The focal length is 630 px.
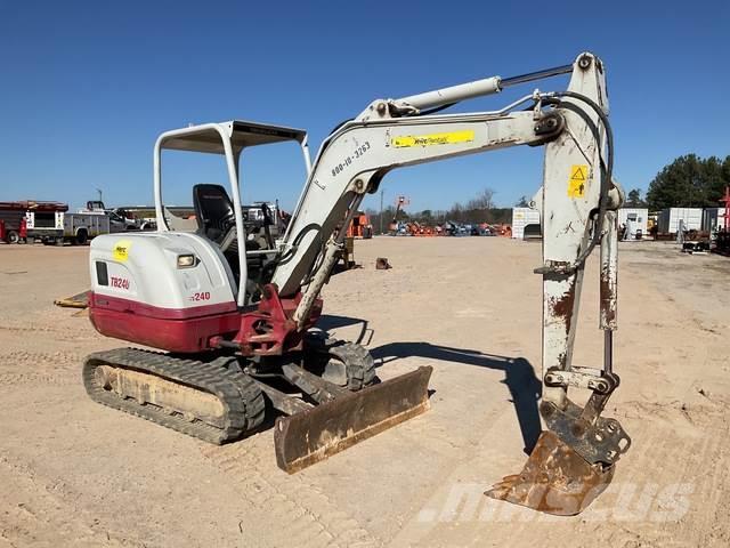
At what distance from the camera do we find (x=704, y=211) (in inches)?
1902

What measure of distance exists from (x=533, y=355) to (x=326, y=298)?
640 cm

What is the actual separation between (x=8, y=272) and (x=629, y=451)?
1915cm

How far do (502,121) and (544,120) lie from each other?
34 cm

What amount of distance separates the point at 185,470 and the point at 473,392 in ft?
10.7

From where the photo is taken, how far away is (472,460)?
4883mm

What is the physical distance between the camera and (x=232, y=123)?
5.59 meters

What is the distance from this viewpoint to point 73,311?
11.8 metres

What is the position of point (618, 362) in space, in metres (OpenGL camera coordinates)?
(3.24, -1.13, -8.09)

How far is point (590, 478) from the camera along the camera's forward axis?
394 cm

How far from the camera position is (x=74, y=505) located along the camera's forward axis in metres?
4.11

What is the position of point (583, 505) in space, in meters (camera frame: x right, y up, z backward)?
(1.36, -1.44, -3.94)

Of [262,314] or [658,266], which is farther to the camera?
[658,266]

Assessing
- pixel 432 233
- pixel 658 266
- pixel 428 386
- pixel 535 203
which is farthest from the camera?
pixel 432 233

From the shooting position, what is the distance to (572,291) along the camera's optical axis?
4.12 meters

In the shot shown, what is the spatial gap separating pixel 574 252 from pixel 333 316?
7.88 metres

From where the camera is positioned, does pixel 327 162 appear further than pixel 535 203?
Yes

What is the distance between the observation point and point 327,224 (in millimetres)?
5578

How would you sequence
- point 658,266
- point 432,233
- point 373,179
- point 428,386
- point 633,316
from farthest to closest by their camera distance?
point 432,233 → point 658,266 → point 633,316 → point 428,386 → point 373,179

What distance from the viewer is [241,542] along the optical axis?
3682 mm

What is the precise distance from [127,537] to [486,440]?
114 inches

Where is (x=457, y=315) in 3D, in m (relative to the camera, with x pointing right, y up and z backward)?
(1.72, -0.77, -11.70)

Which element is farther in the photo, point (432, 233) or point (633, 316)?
point (432, 233)
